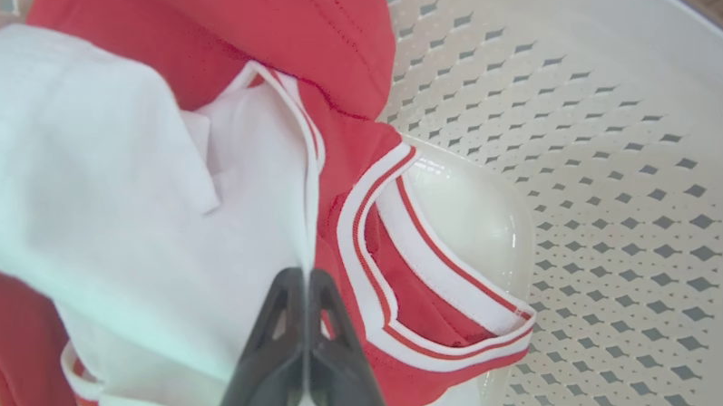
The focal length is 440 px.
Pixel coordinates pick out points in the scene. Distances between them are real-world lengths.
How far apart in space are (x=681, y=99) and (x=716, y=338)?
10.0cm

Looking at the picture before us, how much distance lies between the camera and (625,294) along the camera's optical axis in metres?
0.221

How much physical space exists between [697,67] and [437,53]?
0.331ft

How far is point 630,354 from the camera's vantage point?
8.24 inches

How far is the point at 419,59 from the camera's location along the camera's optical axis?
0.233m

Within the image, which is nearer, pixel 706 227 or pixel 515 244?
pixel 706 227

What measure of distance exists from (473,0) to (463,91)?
0.194 feet

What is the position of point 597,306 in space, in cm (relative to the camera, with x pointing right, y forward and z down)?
(11.9, 22.9, 5.3)

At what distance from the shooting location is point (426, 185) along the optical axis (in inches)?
11.32

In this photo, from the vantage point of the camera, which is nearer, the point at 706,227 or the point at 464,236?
the point at 706,227

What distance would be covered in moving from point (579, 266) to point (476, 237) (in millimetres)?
58

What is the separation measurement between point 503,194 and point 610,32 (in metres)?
0.113

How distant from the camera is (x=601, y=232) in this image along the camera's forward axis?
0.239 metres

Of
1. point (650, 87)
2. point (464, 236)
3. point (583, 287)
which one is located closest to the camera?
point (650, 87)

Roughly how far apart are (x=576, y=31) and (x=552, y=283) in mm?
128

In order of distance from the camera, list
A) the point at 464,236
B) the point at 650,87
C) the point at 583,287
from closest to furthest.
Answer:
the point at 650,87
the point at 583,287
the point at 464,236

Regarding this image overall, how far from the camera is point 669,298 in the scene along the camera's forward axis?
208 millimetres

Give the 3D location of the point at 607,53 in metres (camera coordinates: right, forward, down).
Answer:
(0.099, 0.199, -0.060)

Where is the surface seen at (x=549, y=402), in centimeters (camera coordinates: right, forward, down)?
(9.8, 22.6, 10.4)

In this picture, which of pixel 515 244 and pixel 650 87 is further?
pixel 515 244

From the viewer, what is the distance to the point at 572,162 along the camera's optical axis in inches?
9.86

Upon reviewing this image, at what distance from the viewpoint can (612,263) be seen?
231 millimetres

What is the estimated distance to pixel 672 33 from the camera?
0.182m
